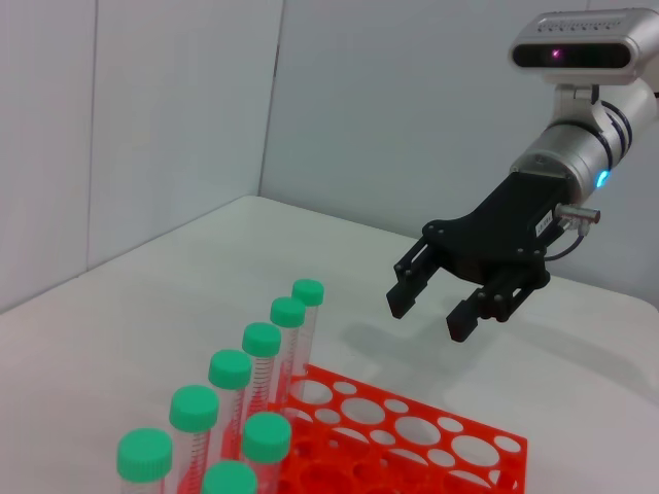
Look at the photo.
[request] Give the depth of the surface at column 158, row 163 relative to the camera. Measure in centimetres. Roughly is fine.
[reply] 71 centimetres or so.
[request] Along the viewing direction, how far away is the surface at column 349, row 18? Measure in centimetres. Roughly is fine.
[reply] It's about 86 centimetres away.
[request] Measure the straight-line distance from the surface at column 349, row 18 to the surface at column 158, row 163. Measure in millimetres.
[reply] Best guess: 349 millimetres.
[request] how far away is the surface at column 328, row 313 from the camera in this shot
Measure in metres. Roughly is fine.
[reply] The depth is 0.64 metres.
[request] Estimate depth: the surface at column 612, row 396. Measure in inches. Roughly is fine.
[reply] Somewhere near 23 inches.
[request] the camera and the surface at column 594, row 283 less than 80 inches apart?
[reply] Yes
